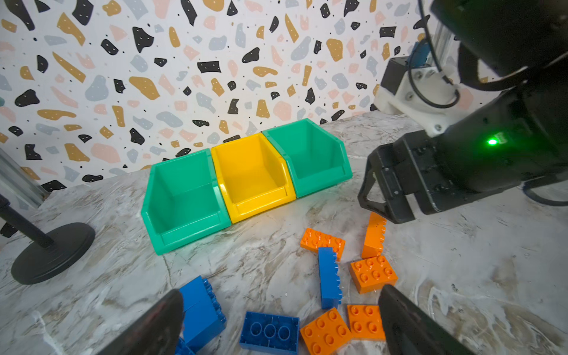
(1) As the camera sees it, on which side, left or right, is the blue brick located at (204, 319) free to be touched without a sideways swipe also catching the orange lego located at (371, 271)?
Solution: Left
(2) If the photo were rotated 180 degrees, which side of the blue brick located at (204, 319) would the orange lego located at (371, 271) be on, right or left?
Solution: Left
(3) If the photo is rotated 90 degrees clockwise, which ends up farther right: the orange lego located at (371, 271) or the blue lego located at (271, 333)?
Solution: The orange lego
